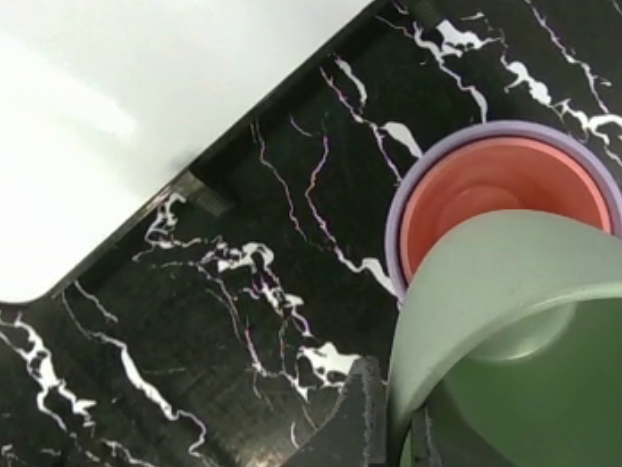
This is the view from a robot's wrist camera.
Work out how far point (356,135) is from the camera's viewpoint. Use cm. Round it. about 38 centimeters
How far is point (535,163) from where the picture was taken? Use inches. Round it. about 10 inches
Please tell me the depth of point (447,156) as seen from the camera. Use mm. about 248 millimeters
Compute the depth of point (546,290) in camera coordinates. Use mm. about 109 millimeters
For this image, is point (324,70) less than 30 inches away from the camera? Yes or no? yes
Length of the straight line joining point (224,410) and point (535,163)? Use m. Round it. about 0.23 meters
